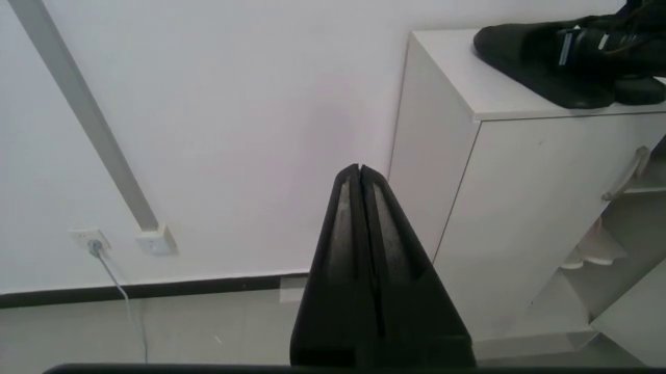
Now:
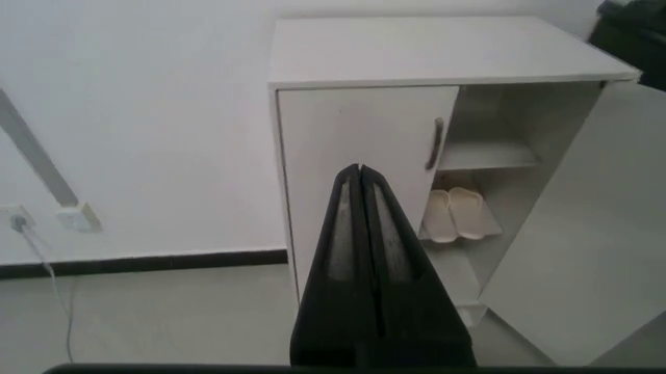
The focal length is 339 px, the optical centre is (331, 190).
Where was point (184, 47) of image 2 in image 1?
[301, 62]
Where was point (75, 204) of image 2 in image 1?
[155, 228]
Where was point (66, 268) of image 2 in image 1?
[138, 291]
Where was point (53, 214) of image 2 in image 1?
[132, 238]
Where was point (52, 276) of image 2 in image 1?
[126, 299]
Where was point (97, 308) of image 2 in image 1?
[172, 333]
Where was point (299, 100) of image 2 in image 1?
[504, 132]
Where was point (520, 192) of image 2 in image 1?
[660, 213]
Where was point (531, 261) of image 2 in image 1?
out of view
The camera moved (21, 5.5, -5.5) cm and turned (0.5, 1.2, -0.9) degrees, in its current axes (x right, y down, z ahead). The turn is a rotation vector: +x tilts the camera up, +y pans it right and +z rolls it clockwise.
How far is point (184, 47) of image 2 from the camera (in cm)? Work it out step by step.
Match in image 1: (301, 62)
Lens distortion: small
With the camera's turn undone = (301, 62) rotated by (-0.5, -1.2, 0.9) degrees = (296, 65)
Shift in x = 296 - 184 = 112 px
Pixels from centre = 296 - 331 = -35 px
Depth = (focal length · move right - pixels from centre · move ahead) / shift = (339 · 21 - (-35) · (-5.5)) / 112 = (7119 - 192.5) / 112 = 6926.5 / 112 = 61.8 cm
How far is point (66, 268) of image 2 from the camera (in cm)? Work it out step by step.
Match in image 1: (138, 291)
Lens distortion: small
With the camera's turn undone = (138, 291) rotated by (-0.5, -1.2, 0.9) degrees = (126, 292)
Shift in x = 126 - 66 = 60 px
Pixels from centre = 126 - 331 = -205 px
Depth = (focal length · move right - pixels from centre · move ahead) / shift = (339 · 21 - (-205) · (-5.5)) / 60 = (7119 - 1127.5) / 60 = 5991.5 / 60 = 99.9 cm
